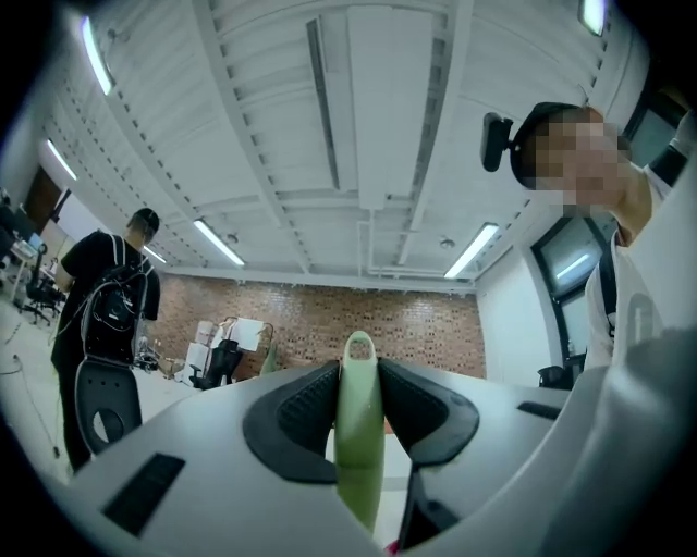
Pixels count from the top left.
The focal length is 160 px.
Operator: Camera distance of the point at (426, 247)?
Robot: 2.569 meters.
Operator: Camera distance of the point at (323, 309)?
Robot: 2.976 meters.
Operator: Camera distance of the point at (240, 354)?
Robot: 2.015 meters.
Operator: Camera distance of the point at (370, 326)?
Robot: 2.795 meters.
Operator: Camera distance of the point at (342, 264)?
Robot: 3.314 meters.
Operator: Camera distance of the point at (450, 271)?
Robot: 2.340 meters.
